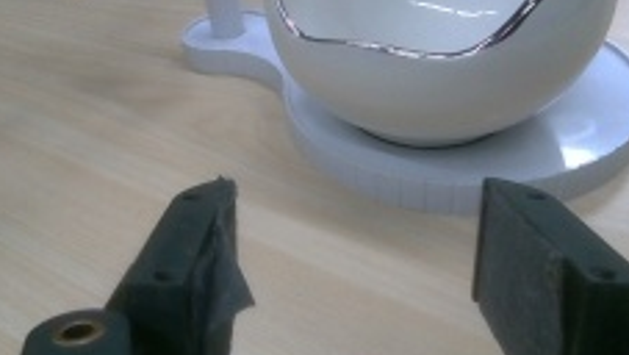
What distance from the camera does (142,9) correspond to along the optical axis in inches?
17.22

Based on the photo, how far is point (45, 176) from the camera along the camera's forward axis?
0.930ft

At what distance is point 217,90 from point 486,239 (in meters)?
0.256

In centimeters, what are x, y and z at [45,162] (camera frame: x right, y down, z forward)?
(-13.1, -0.7, 29.2)

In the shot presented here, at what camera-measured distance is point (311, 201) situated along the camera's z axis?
0.828 ft

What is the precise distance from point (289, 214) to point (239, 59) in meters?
0.127

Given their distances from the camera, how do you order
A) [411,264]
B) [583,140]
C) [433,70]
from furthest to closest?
[583,140] → [411,264] → [433,70]

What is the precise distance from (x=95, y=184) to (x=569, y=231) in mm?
235

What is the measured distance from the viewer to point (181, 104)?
32.5 centimetres

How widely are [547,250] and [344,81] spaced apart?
143 millimetres

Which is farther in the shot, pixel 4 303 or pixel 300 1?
pixel 300 1

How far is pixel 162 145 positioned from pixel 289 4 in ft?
0.321

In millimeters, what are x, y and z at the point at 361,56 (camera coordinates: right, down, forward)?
(16, -40, 203)

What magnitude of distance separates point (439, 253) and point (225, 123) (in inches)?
5.33

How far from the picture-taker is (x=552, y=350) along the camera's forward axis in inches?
3.02

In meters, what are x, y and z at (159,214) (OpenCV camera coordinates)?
(-0.066, 0.016, 0.254)

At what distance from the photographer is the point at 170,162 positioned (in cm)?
28.3

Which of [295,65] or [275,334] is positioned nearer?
[275,334]

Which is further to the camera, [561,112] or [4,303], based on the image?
[561,112]

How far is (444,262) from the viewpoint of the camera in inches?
8.62

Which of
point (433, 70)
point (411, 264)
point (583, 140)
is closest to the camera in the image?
point (433, 70)

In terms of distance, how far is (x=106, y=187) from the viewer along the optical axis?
0.273 meters

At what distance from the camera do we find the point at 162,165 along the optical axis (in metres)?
0.282
